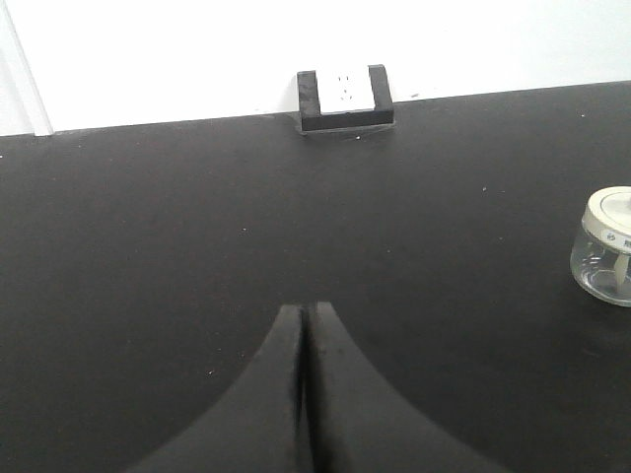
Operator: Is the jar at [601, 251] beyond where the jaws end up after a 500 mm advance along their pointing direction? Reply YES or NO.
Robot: NO
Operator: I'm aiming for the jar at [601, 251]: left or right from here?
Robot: Right
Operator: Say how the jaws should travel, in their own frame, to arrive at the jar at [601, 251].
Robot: Right 247 mm, down 104 mm, forward 257 mm
